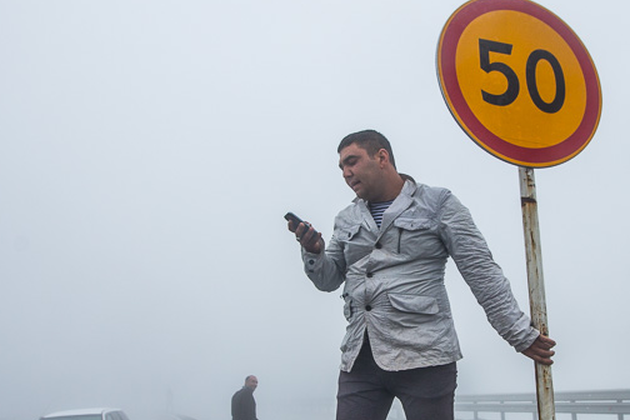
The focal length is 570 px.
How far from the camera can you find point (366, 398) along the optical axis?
7.70 feet

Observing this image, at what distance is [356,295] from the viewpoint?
2457 millimetres

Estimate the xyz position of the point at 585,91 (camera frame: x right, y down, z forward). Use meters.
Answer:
(1.21, -0.53, 2.47)

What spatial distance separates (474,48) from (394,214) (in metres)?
0.76

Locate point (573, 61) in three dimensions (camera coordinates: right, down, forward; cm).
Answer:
(116, -66, 249)

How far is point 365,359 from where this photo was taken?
239cm

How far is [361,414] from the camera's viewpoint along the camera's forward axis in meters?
2.33

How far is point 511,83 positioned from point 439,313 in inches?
39.7

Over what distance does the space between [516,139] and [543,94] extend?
0.27 meters

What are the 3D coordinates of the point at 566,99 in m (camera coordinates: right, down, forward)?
(1.10, -0.48, 2.41)

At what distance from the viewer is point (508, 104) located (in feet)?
7.60

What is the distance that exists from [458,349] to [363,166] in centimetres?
90

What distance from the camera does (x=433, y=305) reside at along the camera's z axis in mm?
2305

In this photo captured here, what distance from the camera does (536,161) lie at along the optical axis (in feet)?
7.39

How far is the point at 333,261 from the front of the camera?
2624 millimetres

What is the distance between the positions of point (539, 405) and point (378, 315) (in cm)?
73

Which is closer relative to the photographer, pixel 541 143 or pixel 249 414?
pixel 541 143

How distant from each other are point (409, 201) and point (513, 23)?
2.91 feet

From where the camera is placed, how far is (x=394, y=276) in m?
2.36

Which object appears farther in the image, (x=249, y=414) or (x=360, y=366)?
(x=249, y=414)
